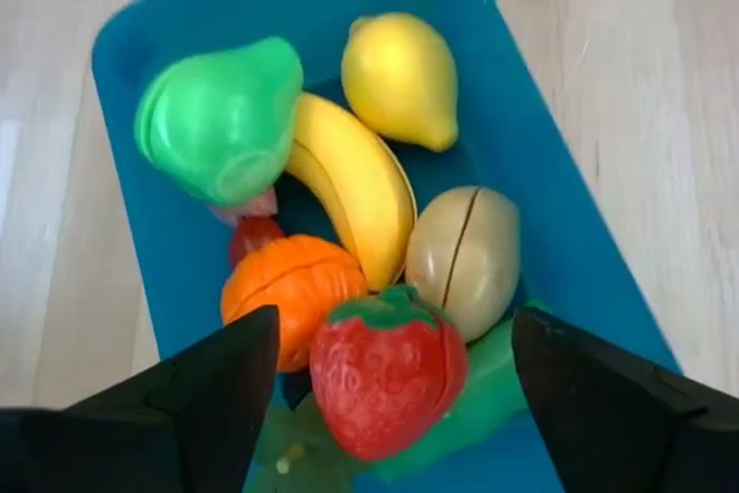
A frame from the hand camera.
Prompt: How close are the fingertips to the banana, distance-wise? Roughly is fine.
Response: ~3 inches

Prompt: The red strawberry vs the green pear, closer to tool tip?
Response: the red strawberry

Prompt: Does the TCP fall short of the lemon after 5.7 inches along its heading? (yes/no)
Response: no

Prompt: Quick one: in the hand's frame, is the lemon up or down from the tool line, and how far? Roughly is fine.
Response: up: 2 inches

